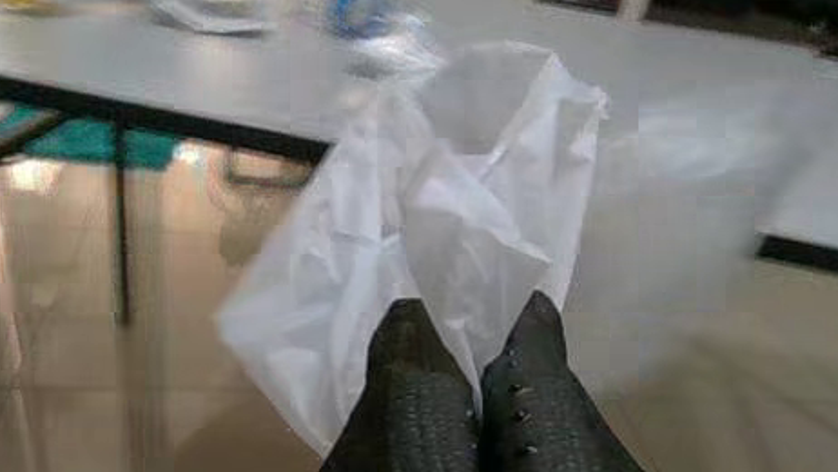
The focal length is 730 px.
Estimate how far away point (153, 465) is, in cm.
104.1
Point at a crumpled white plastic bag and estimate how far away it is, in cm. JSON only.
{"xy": [443, 211], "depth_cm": 9.9}
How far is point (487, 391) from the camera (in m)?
0.073
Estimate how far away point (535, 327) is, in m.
0.079
